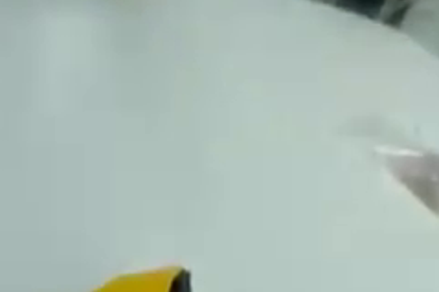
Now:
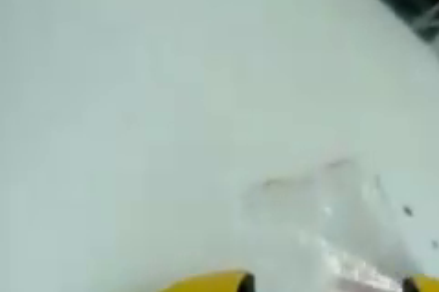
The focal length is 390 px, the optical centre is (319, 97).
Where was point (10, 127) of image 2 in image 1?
[241, 131]
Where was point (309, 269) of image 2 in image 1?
[373, 158]
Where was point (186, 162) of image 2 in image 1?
[304, 128]
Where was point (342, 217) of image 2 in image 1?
[379, 138]
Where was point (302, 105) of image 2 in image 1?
[335, 94]
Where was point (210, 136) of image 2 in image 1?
[306, 117]
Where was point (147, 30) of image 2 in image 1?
[254, 82]
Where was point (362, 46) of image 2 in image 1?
[350, 51]
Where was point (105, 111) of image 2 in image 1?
[265, 117]
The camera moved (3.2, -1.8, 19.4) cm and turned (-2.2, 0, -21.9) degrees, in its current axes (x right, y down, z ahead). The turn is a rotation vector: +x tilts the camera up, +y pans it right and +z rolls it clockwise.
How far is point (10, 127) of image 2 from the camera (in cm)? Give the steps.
In image 1: (241, 131)
Lens distortion: too large to triangulate
Estimated depth ≈ 8.9 cm
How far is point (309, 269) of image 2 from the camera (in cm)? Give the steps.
In image 1: (373, 158)
Lens distortion: too large to triangulate
Estimated depth ≈ 15.7 cm
